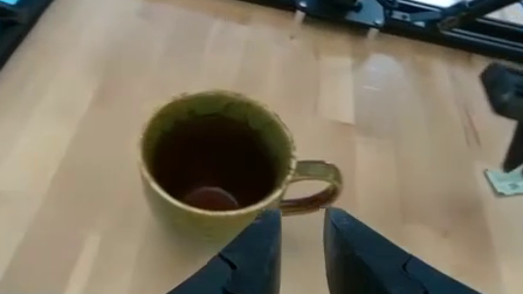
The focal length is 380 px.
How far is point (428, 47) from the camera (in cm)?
54.5
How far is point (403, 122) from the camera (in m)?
0.450
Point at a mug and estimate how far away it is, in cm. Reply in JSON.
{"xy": [220, 164], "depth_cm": 32.2}
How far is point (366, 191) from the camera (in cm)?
38.5
